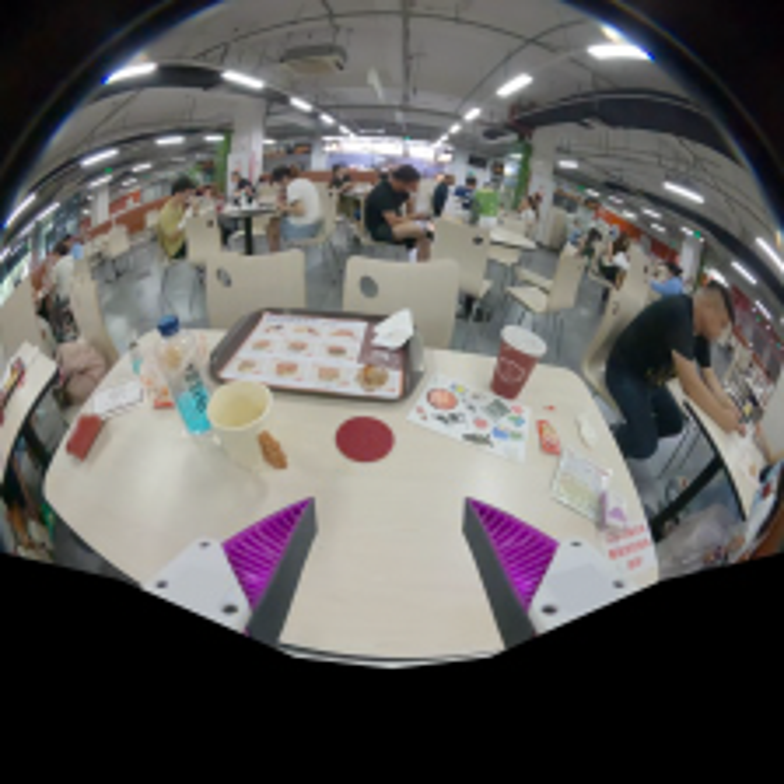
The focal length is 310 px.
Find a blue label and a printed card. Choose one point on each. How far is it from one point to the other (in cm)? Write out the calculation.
Blue label: pixel (190, 383), depth ≈ 35.8 cm
Printed card: pixel (467, 414), depth ≈ 53.5 cm
Gap across the image ≈ 41.7 cm
Depth gap = 53.5 - 35.8 = 17.7 cm
Distance = √(gap across the image² + depth gap²) = √(41.7² + 17.7²) = 45.3 cm
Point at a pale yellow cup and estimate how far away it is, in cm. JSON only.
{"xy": [239, 411], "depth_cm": 40.3}
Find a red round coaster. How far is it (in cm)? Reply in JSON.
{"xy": [365, 439], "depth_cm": 47.0}
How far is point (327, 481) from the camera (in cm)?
40.5
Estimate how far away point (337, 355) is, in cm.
61.2
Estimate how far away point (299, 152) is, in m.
5.288
